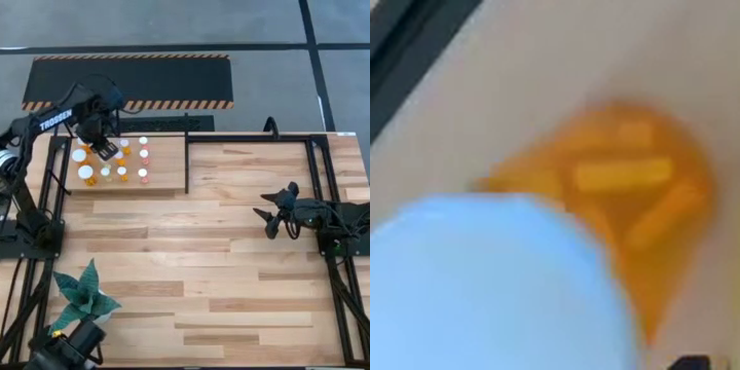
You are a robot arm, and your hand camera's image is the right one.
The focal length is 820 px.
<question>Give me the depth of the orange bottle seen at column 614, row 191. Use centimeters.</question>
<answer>16.3 centimeters</answer>
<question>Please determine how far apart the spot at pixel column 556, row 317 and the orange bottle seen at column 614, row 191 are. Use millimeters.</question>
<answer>57 millimeters</answer>
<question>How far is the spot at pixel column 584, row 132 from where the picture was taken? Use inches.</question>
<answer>6.6 inches</answer>
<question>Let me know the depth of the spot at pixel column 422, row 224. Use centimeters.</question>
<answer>11.7 centimeters</answer>
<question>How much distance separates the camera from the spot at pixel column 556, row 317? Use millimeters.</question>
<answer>109 millimeters</answer>
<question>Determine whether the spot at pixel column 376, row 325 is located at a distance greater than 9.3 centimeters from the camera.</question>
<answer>yes</answer>
